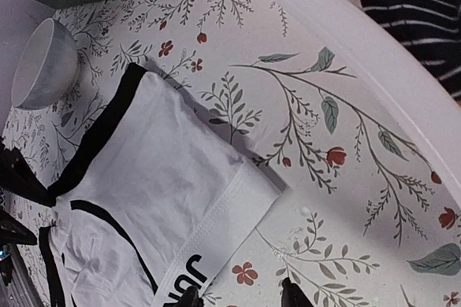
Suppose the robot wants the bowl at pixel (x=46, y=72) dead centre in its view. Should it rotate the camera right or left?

Left

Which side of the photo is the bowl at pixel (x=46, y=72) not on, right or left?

Right

